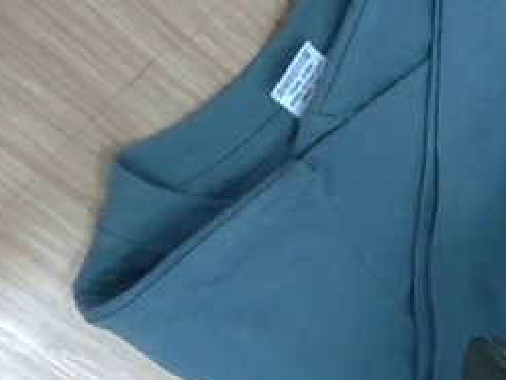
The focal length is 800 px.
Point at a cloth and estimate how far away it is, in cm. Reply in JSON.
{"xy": [480, 178], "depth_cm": 35.5}
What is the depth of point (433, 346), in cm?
35.2
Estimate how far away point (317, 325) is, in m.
0.332
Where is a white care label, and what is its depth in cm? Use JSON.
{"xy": [294, 90], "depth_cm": 32.0}
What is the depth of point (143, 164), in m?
0.307
